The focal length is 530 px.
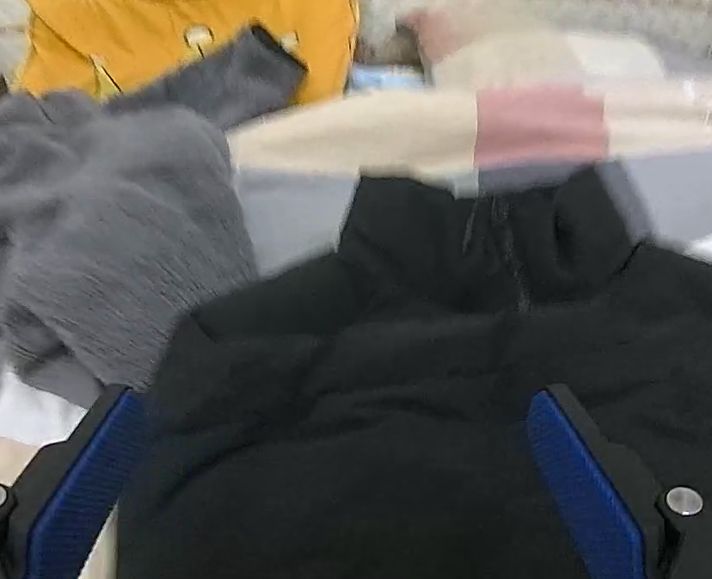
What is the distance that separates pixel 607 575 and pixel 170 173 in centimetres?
43.0

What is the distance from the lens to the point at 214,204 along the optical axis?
16.87 inches

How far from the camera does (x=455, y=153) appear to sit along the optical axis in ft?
1.846

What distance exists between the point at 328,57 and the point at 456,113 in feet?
0.889

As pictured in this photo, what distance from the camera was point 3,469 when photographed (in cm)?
29.4

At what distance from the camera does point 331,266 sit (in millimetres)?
339

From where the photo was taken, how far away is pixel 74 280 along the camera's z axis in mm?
321

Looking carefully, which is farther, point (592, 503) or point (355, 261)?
point (355, 261)

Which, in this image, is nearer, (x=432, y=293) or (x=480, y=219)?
(x=432, y=293)

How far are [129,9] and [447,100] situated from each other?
565 millimetres

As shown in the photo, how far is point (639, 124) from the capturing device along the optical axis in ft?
1.957

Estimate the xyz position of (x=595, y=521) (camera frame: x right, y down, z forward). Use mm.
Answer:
(43, 42, 81)

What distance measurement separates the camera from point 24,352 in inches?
13.24

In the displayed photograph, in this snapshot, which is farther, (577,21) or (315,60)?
(577,21)

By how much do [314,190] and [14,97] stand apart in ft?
1.521

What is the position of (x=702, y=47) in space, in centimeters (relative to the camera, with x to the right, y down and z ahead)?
(78.9, -51.8, 90.6)

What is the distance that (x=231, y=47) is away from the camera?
684mm

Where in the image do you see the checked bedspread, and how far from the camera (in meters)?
(512, 117), 0.573 meters
